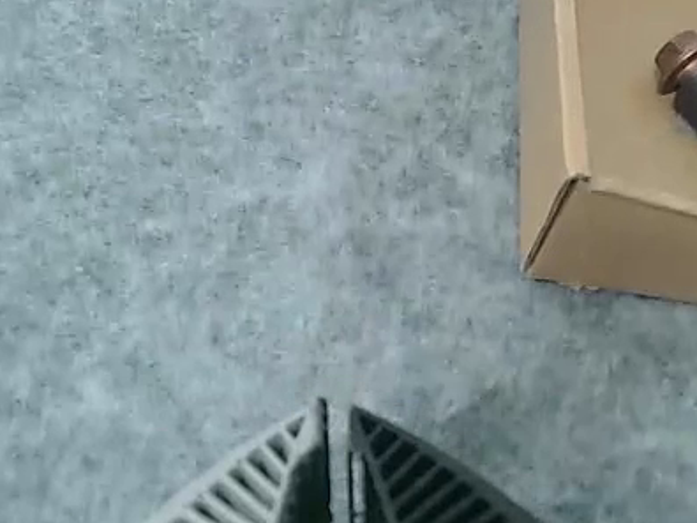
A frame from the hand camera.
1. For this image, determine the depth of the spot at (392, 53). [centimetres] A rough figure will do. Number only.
26
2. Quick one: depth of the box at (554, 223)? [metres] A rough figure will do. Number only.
0.19
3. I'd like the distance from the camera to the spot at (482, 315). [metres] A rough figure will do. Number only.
0.20
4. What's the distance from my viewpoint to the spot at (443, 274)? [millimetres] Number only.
210
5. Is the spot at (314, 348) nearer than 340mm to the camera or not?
yes
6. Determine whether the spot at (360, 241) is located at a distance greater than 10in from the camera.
no
